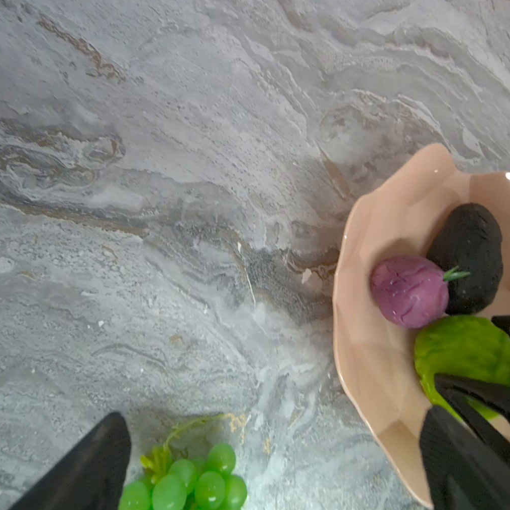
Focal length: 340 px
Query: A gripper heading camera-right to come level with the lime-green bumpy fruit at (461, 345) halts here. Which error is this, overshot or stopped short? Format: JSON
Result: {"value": "stopped short"}
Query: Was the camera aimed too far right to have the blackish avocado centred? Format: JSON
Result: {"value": "no"}
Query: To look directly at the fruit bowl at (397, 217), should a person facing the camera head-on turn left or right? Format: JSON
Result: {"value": "left"}
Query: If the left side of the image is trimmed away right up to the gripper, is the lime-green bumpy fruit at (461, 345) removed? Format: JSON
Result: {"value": "no"}
